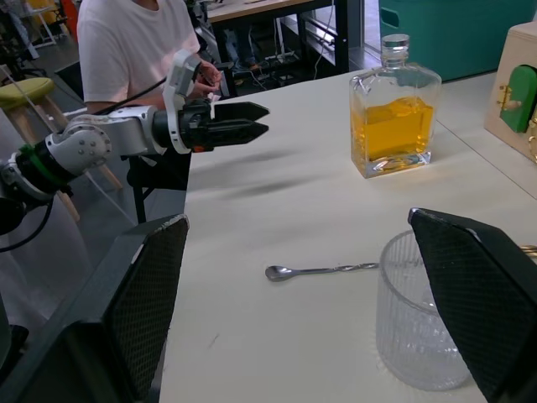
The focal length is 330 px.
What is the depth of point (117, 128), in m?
0.391
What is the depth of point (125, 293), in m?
0.061
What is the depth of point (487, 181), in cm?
37.8
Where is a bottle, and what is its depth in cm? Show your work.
Pixel: (394, 96)
Endpoints: (395, 34), (395, 170)
Size in pixels = 170 − 34 = 136 px
Actual size ≈ 15.7 cm
Depth = focal length × actual size ÷ size in pixels = 330 × 15.7 ÷ 136 = 38.1 cm
